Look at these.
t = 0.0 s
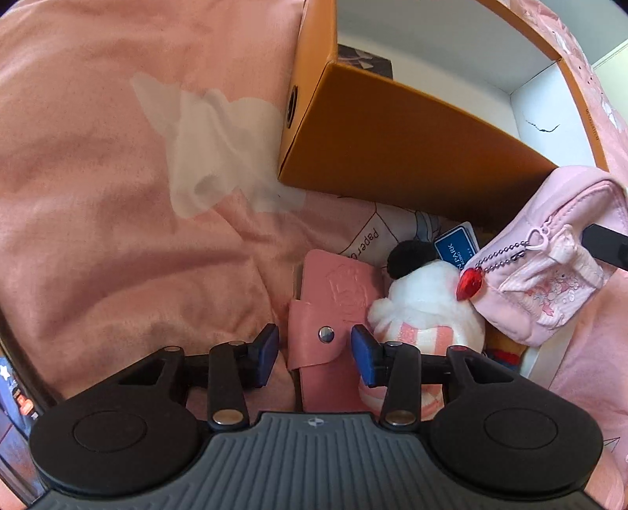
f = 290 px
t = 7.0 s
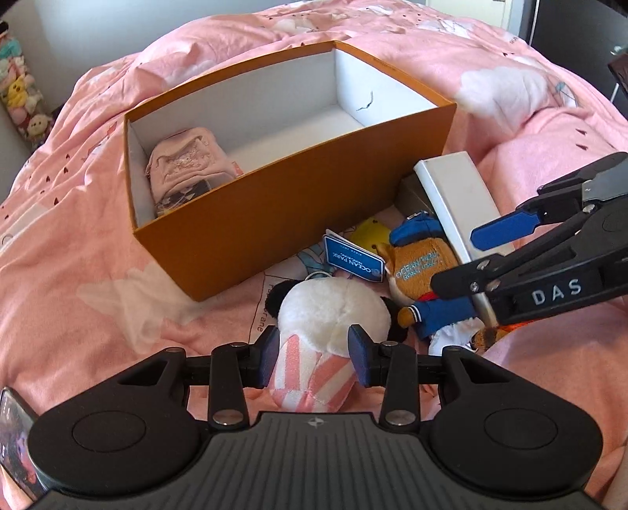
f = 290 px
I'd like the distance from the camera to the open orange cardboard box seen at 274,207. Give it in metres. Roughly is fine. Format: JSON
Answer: {"result_m": 0.21}
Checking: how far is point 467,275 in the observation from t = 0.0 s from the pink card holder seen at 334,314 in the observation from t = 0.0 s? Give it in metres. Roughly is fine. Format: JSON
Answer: {"result_m": 0.08}
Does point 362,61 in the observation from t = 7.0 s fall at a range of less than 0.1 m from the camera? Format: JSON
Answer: {"result": false}
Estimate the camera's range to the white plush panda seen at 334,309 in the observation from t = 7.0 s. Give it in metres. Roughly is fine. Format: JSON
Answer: {"result_m": 0.19}
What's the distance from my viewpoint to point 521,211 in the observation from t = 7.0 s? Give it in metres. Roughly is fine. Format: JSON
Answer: {"result_m": 0.15}
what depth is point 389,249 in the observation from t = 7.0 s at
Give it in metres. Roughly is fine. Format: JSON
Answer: {"result_m": 0.23}
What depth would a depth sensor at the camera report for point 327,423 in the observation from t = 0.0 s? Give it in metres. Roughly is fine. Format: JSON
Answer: {"result_m": 0.06}
